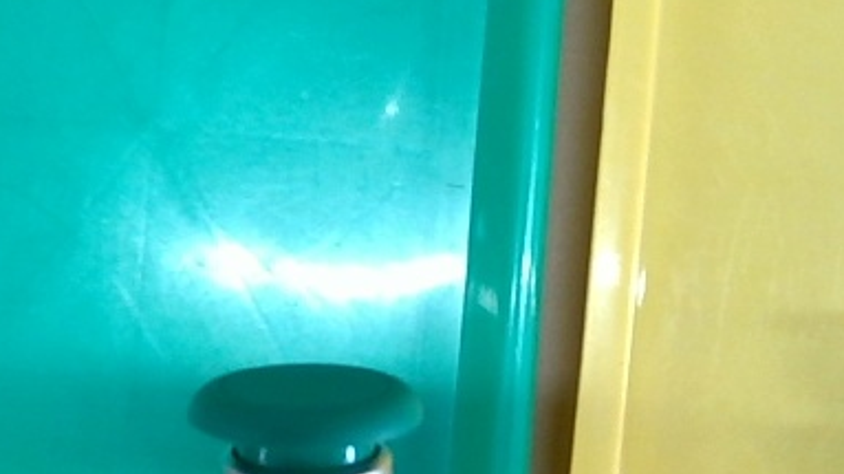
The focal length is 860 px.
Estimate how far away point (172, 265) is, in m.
0.279
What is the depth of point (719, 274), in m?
0.281
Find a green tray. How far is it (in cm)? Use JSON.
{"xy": [135, 87], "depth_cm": 28.0}
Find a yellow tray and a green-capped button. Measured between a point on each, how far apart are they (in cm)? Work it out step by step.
Yellow tray: at (836, 120), depth ≈ 28.2 cm
Green-capped button: at (298, 422), depth ≈ 13.2 cm
Offset in the image plane ≈ 18.5 cm
Depth offset = 28.2 - 13.2 = 15.0 cm
Total distance = √(offset in the image plane² + depth offset²) = √(18.5² + 15.0²) = 23.8 cm
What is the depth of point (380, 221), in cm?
28.0
